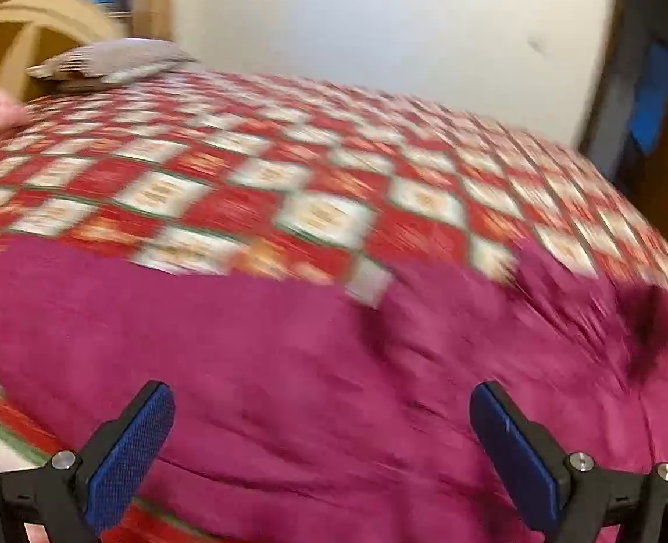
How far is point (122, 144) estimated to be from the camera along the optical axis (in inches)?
18.23

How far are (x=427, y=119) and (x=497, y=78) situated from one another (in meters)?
1.299

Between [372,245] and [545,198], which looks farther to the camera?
[545,198]

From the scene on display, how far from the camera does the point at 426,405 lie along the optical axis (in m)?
0.171

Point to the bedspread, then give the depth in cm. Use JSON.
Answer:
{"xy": [259, 180], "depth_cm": 40.4}

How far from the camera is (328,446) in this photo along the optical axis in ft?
0.466

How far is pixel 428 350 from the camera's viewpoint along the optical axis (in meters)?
0.191

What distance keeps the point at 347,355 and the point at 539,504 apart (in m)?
0.127

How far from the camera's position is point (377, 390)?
16.9 cm

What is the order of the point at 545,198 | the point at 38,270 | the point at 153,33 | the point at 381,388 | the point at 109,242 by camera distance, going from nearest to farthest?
the point at 381,388 → the point at 38,270 → the point at 109,242 → the point at 545,198 → the point at 153,33

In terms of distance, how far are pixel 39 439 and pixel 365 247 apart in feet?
0.938

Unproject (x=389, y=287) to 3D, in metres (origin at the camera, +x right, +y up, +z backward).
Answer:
(0.034, -0.010, -0.220)

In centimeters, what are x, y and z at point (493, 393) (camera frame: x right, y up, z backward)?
(5.0, -3.7, -9.8)

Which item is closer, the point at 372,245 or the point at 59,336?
the point at 59,336

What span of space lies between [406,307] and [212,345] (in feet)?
0.372

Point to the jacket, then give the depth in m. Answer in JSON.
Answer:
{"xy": [294, 379], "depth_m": 0.166}

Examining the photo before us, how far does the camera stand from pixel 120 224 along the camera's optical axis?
0.998ft

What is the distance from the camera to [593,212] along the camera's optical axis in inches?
20.76

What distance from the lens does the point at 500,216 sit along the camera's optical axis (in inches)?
16.35
